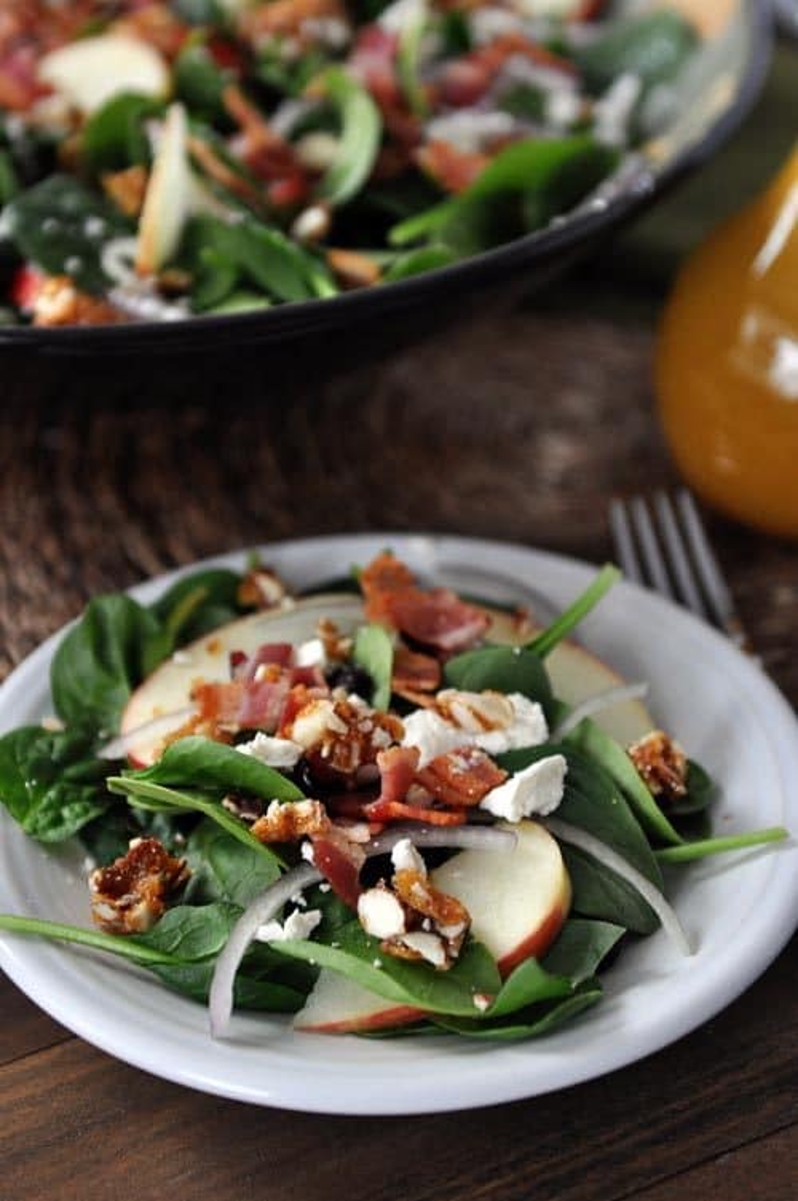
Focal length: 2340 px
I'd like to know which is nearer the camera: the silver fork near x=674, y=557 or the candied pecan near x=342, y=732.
The candied pecan.
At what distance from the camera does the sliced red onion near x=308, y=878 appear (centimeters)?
45.9 cm.
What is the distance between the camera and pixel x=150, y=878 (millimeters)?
473 mm.
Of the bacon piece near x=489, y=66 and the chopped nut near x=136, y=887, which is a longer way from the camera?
The bacon piece.
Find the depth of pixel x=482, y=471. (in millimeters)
673 mm.
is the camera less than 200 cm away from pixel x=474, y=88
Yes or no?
Yes.
